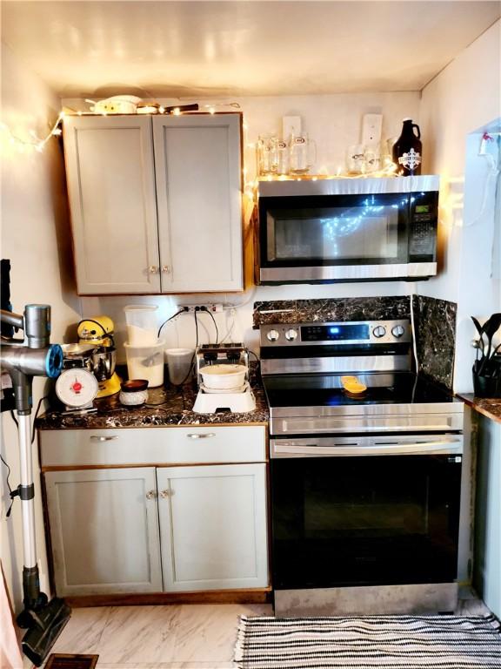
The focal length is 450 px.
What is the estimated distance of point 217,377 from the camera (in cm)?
191

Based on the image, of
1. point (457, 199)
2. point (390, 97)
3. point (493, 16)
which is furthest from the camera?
point (390, 97)

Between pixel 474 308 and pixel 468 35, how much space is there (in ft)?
3.45

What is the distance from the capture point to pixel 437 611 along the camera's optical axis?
6.17 feet

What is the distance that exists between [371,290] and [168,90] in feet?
4.68

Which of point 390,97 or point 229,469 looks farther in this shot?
point 390,97

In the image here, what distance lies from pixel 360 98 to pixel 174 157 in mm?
1016

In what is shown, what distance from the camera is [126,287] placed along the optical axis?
6.90 ft

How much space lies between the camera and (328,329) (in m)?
2.29

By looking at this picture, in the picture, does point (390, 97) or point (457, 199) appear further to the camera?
point (390, 97)

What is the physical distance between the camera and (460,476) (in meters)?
1.81

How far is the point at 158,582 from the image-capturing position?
75.1 inches

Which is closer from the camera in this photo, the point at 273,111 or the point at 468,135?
the point at 468,135

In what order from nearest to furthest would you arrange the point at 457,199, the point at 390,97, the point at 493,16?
the point at 493,16, the point at 457,199, the point at 390,97

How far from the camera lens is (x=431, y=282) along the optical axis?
7.11 feet

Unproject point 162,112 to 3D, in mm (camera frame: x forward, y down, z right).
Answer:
(2018, -995, -397)

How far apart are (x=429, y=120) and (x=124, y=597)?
2.60m

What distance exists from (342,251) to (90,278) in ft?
3.81

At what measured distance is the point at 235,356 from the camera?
6.98 ft

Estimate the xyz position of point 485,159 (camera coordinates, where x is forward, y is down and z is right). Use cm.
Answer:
(182, -71, 95)

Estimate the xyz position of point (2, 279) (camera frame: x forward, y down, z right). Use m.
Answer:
(1.47, -0.18, -0.81)

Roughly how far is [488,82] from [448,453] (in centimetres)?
142

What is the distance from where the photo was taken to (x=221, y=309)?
2.38 meters
